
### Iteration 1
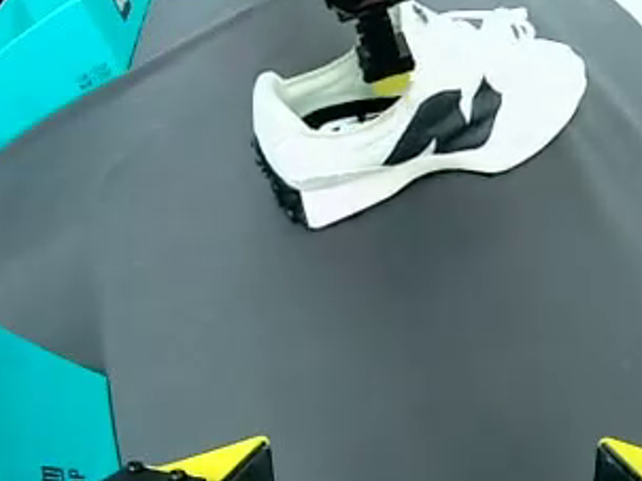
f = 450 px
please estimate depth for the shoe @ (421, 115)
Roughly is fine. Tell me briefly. About 0.30 m.
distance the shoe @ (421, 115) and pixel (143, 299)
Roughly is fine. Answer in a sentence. I'd say 0.27 m.
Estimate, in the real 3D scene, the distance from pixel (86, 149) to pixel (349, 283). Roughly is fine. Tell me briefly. Roughly 0.38 m in a straight line.
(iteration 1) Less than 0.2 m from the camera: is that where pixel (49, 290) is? no
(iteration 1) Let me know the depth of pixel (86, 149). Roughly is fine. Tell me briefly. Approximately 0.49 m.

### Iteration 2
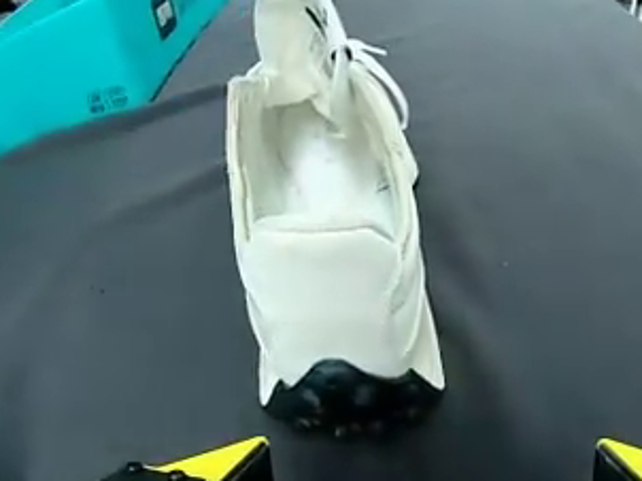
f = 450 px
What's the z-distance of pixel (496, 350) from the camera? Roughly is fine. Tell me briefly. 0.21 m.
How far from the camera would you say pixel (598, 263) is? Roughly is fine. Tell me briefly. About 0.24 m.
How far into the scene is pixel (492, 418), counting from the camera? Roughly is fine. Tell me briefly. 0.19 m or so.
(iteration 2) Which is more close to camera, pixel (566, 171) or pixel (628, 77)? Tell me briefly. Pixel (566, 171), I think.
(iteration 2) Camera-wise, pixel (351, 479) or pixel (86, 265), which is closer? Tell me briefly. Looks like pixel (351, 479).

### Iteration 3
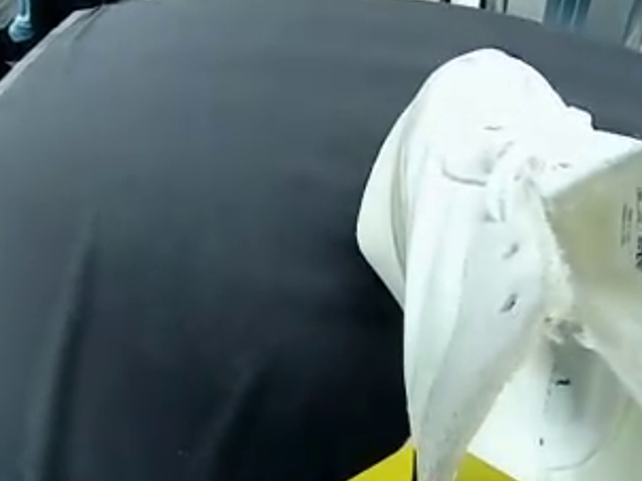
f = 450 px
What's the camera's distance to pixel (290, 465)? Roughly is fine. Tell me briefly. 0.22 m.
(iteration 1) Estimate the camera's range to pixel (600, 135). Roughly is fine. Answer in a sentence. That's 0.35 m.
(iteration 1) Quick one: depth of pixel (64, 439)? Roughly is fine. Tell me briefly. Roughly 0.25 m from the viewpoint.

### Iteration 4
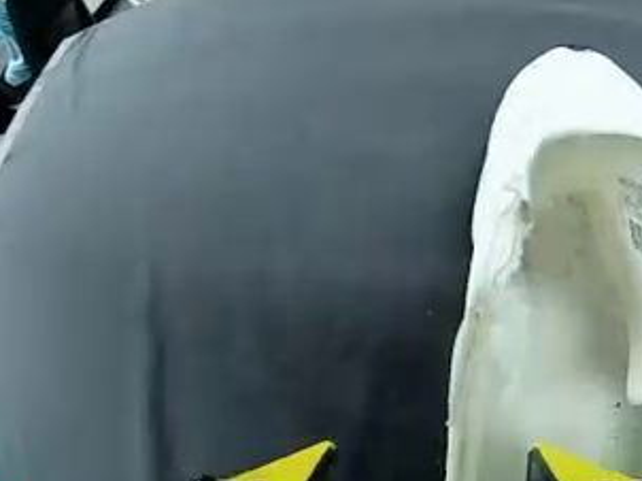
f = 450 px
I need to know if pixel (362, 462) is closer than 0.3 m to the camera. yes
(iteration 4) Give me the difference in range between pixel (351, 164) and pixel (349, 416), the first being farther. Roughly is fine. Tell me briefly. Close to 0.06 m.
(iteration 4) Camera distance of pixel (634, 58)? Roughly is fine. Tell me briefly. Around 0.23 m.
